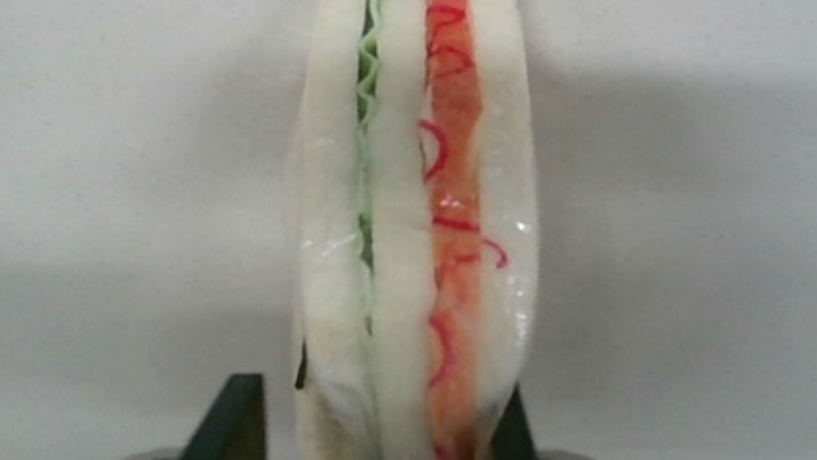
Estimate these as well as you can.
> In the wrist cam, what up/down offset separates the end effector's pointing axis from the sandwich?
1.5 inches up relative to the gripper axis.
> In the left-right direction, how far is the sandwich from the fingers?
About 0.4 inches right.
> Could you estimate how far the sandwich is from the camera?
5.3 inches from the camera.
